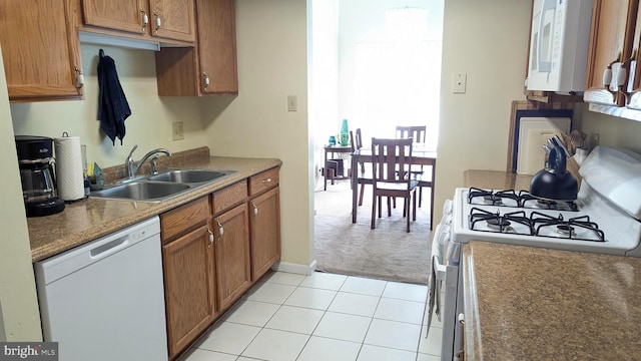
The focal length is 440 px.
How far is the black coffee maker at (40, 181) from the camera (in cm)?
168.7
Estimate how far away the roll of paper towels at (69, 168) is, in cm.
187.1
